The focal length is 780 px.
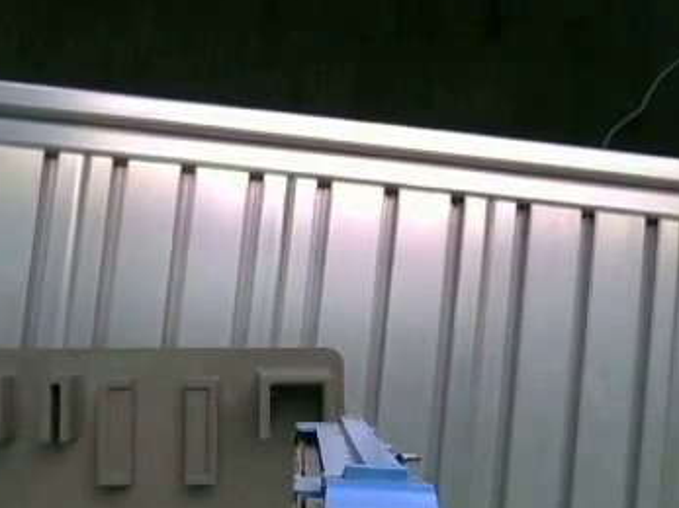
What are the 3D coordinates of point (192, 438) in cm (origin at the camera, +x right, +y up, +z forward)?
(-8.1, -10.2, 41.9)

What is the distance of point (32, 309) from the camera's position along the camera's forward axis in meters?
0.434

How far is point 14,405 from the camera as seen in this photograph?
0.415 metres

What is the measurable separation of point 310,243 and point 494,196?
4.47 inches

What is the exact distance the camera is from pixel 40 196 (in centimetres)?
44.2

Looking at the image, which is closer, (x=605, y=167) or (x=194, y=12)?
(x=605, y=167)

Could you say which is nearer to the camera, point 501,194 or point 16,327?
point 16,327

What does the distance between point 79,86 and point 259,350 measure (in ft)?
3.154

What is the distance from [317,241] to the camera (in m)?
0.456

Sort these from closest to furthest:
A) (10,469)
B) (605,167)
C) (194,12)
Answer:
1. (10,469)
2. (605,167)
3. (194,12)

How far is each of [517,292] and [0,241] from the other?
0.989ft

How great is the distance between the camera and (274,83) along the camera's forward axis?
128.4 centimetres

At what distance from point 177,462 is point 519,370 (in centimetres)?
20.5

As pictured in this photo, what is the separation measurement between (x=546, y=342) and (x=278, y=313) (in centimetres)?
15.9

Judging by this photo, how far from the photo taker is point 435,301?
456 millimetres

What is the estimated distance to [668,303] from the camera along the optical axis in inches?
18.42

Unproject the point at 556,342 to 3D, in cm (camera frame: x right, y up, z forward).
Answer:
(12.8, -5.3, 46.0)

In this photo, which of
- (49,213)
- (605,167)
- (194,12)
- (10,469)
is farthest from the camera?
(194,12)

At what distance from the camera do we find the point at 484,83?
1.319m

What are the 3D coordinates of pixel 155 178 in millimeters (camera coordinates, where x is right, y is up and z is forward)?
(-107, 43, 449)

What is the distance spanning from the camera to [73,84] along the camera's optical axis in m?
1.257

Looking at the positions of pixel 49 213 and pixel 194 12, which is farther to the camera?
pixel 194 12

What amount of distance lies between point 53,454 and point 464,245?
26.3 centimetres
